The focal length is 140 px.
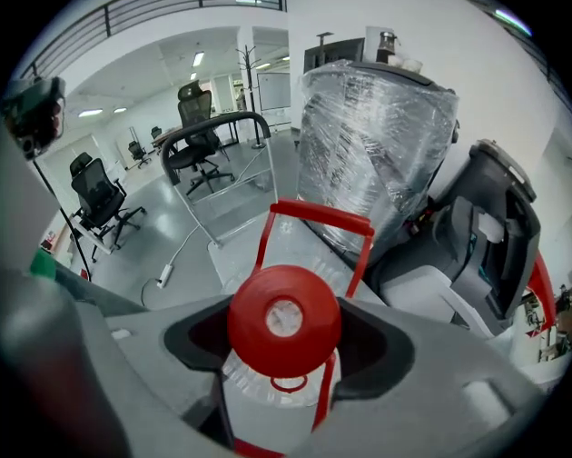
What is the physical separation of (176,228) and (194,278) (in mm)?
607

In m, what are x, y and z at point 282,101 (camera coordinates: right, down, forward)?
(-0.080, -2.974, 2.514)

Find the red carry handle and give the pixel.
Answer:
(318, 219)

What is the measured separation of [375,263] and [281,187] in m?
1.040

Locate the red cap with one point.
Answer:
[283, 318]

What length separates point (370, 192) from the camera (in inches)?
18.61

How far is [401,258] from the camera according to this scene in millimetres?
493

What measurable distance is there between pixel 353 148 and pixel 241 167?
62.14 inches

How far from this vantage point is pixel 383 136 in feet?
1.090

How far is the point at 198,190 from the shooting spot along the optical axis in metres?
1.445

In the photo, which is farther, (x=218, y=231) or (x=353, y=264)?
(x=218, y=231)

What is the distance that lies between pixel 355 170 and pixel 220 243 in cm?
81.8

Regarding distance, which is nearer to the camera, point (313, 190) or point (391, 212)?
point (391, 212)

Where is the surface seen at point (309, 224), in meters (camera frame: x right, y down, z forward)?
(0.146, -0.031, 0.858)

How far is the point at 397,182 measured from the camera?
0.385 metres

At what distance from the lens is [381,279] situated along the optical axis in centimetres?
61.5

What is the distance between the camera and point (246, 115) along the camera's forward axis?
502 mm

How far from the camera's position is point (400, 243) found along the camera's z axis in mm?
544
